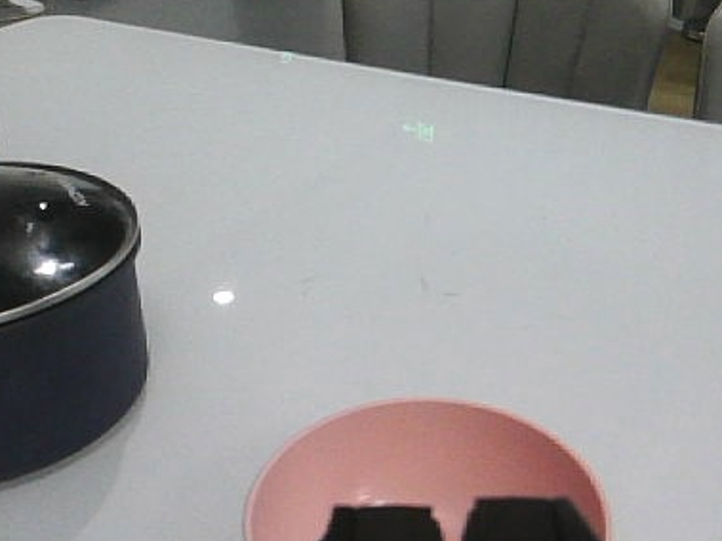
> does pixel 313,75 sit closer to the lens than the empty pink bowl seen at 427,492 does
no
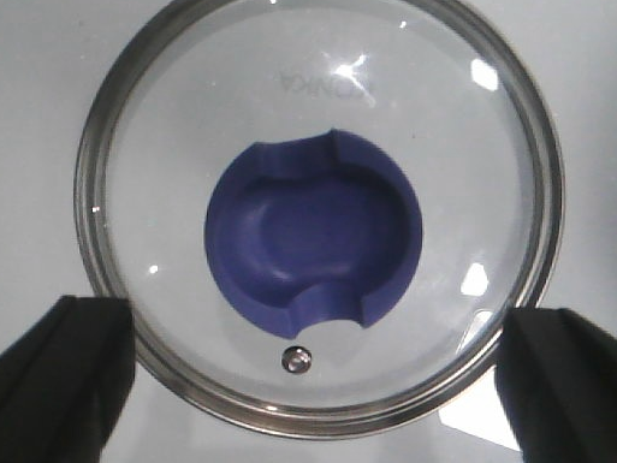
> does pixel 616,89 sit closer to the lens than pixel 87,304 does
no
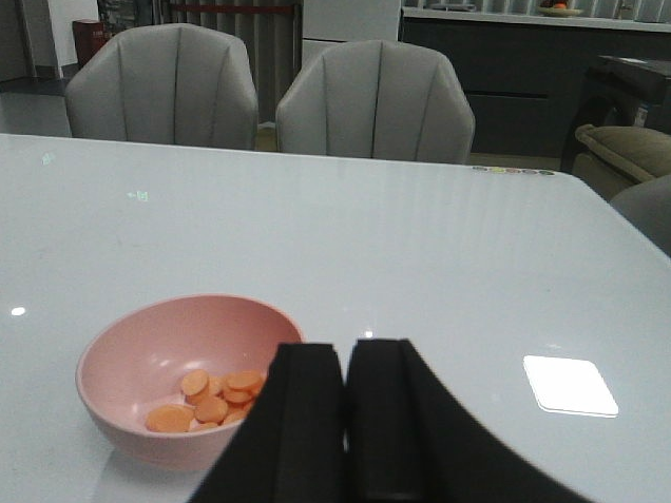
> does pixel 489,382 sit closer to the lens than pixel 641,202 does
yes
